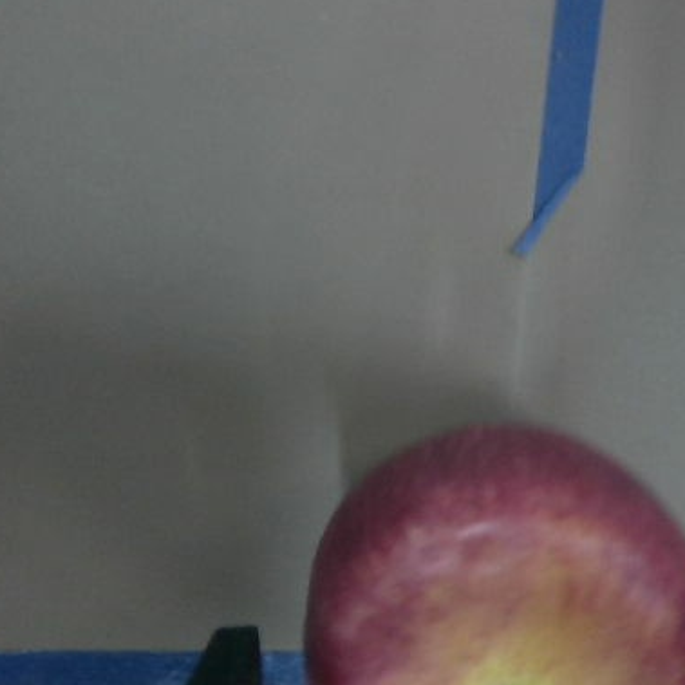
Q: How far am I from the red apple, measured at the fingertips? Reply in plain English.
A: The gap between the jaw tips and the red apple is about 1.5 inches.
